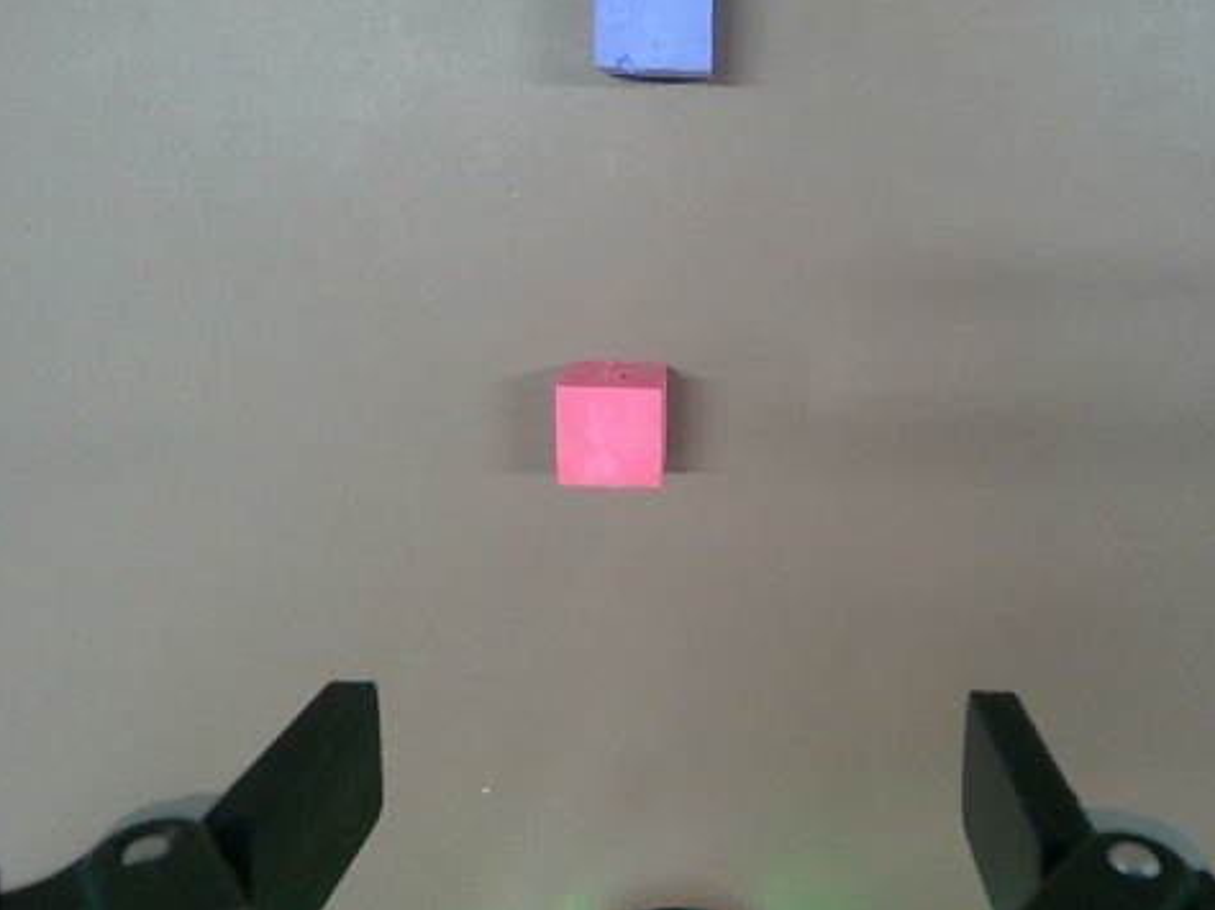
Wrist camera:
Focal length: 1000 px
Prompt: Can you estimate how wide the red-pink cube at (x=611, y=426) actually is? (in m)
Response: 0.064 metres

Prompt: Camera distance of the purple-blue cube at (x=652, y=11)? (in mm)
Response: 514 millimetres

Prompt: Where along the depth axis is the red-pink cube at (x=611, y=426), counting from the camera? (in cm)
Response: 56.4 centimetres

